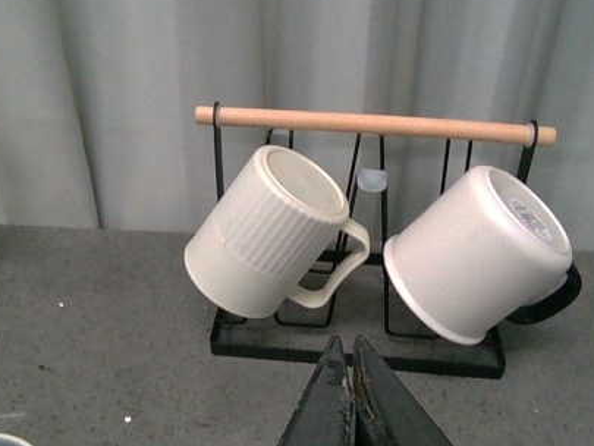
### How far is pixel x=179, y=361 to pixel x=97, y=91? In mm, please. Roughly is fine.
Estimated: 257 millimeters.

### is pixel x=308, y=323 closer than 1000 millimeters to the camera
yes

### distance camera pixel x=97, y=91
In mm, please. Roughly is fine.
About 529 millimeters.

### Let me know the depth of pixel x=427, y=88. In mm, please. Roughly is fine.
Around 543 millimeters.

